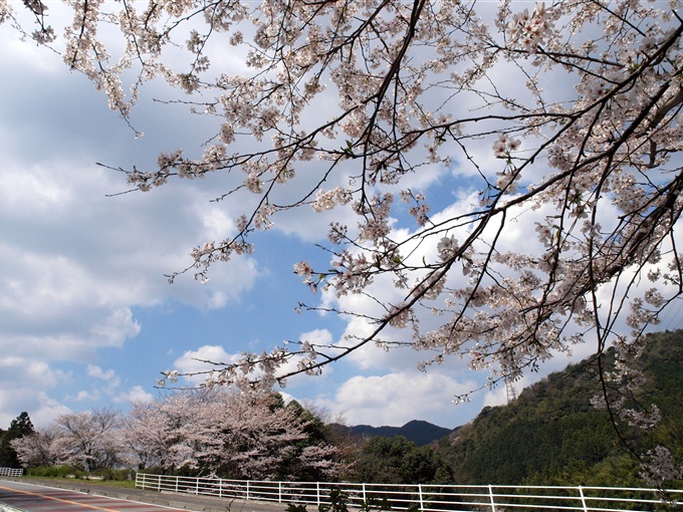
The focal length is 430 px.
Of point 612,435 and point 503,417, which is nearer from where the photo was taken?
point 612,435

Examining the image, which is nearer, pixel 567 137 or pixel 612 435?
pixel 567 137

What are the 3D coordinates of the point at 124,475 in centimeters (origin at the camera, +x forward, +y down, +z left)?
(2626, 1342, 1330)

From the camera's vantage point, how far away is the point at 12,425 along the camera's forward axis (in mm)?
40587

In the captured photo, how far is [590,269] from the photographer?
188 centimetres

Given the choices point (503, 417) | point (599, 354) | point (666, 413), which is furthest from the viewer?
point (503, 417)

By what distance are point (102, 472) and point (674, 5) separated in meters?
34.3

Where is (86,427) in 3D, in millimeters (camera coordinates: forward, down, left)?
(32347, 12888, 19171)

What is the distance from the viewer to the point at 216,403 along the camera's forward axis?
68.3 feet

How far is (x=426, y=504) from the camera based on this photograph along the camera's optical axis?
12198mm

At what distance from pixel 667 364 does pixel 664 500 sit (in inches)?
878

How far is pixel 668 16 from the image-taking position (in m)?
4.68

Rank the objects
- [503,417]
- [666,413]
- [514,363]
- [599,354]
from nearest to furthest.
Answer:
[599,354] → [514,363] → [666,413] → [503,417]

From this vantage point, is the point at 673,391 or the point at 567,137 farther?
the point at 673,391

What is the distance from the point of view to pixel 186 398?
874 inches

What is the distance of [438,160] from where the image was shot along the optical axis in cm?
345

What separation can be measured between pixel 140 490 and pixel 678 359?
24.9 m

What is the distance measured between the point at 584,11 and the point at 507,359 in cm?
392

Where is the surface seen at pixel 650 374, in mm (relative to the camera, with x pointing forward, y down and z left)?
(3243, 909, -2363)

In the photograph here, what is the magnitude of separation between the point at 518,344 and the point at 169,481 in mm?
20117

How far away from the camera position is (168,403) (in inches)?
851

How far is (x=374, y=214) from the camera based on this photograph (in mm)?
2965

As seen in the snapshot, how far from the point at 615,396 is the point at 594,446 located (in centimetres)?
2395
